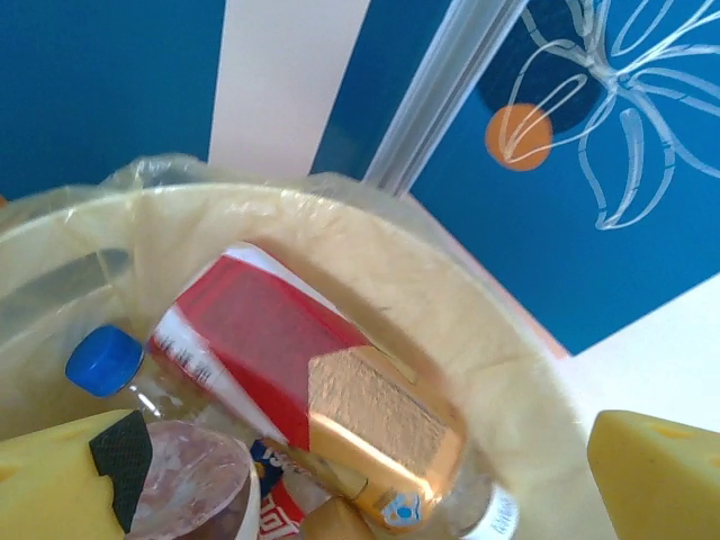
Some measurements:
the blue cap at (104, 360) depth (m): 0.200
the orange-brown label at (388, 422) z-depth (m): 0.179
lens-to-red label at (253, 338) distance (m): 0.176
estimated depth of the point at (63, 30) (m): 0.164
